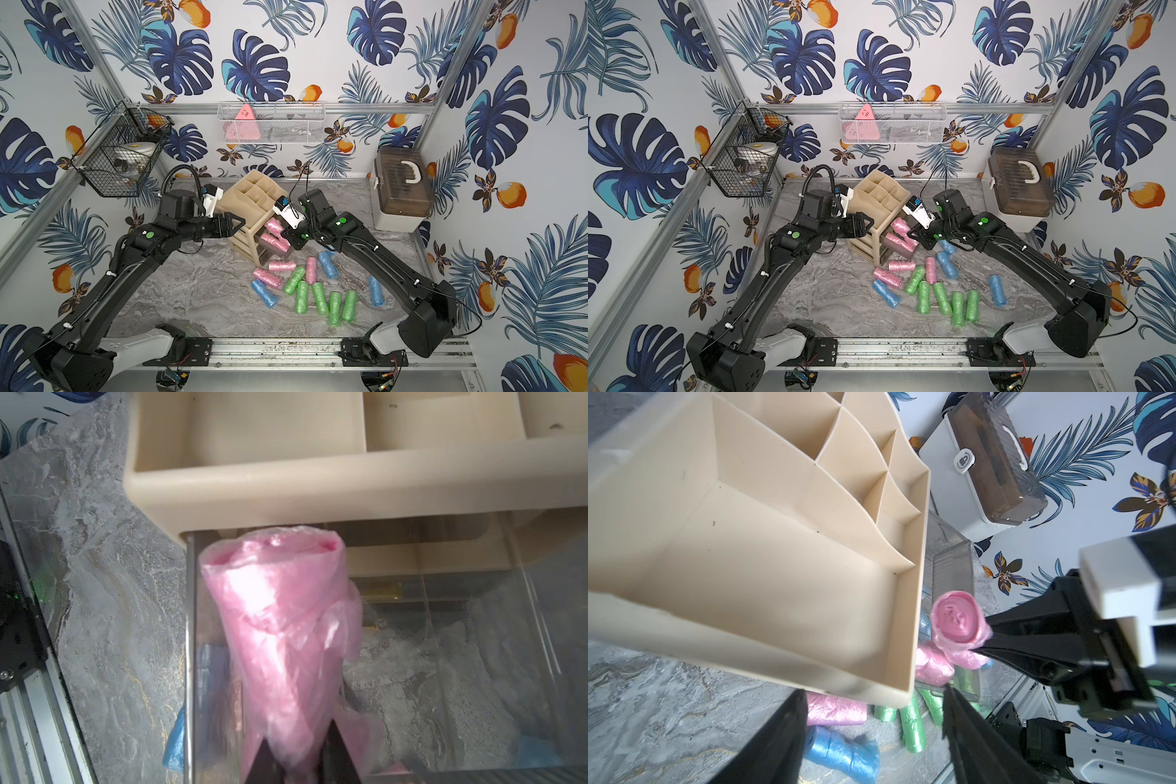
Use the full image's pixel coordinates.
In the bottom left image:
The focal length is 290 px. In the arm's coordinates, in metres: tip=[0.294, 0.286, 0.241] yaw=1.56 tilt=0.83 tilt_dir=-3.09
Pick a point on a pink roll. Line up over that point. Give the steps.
Pink roll: at (284, 630)
Where the gripper would land: (306, 736)
Gap right in the image ≈ -0.003 m
Gap up in the image ≈ 0.026 m
Image right, in the arm's axes = (cos(yaw), sin(yaw)) = (cos(1.56), sin(1.56)) = (0.011, 1.000)
Image up, in the arm's axes = (-sin(yaw), cos(yaw)) = (-1.000, 0.011)
Move = gap right · image right + gap up · image up = -0.003 · (0.011, 1.000) + 0.026 · (-1.000, 0.011) = (-0.026, -0.003) m
Target = tip + move = (0.294, 0.286) + (-0.026, -0.003) = (0.268, 0.283) m
Distance to move = √((-0.026)² + (-0.003)²) = 0.026 m
Lined up to begin with (within 0.02 m)? 0.026 ≥ 0.02, so no
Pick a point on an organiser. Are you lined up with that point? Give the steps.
Organiser: at (351, 485)
Where the gripper would land: (306, 736)
Gap right in the image ≈ 0.017 m
Gap up in the image ≈ 0.076 m
Image right, in the arm's axes = (cos(yaw), sin(yaw)) = (cos(1.56), sin(1.56)) = (0.011, 1.000)
Image up, in the arm's axes = (-sin(yaw), cos(yaw)) = (-1.000, 0.011)
Move = gap right · image right + gap up · image up = 0.017 · (0.011, 1.000) + 0.076 · (-1.000, 0.011) = (-0.076, 0.018) m
Target = tip + move = (0.294, 0.286) + (-0.076, 0.018) = (0.218, 0.304) m
Distance to move = √((-0.076)² + 0.018²) = 0.078 m
Lined up (within 0.02 m)? 0.078 ≥ 0.02, so no
